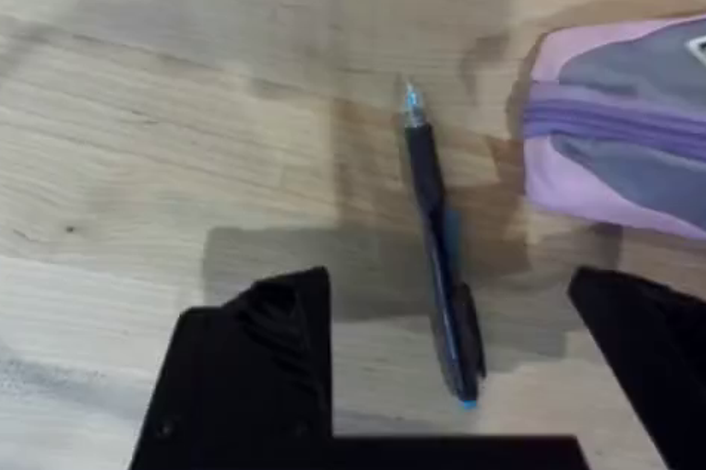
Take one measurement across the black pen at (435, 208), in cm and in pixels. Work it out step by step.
Actual size ≈ 14.5 cm
Opposite edges: (417, 91), (468, 407)
Size in pixels = √((468 - 417)² + (407 - 91)²) = 320 px
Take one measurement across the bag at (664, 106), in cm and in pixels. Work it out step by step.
Actual size ≈ 7.5 cm
Opposite edges: (664, 20), (664, 230)
Size in pixels = 230 - 20 = 210 px
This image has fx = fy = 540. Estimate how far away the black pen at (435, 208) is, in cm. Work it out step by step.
Distance = focal length · actual size / size in pixels = 540 · 14.5 / 320 = 24.5 cm
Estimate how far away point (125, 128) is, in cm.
21.2
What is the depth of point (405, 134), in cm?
21.7
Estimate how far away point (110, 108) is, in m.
0.209
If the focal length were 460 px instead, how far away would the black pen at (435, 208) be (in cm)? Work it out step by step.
Distance = focal length · actual size / size in pixels = 460 · 14.5 / 320 = 20.8 cm
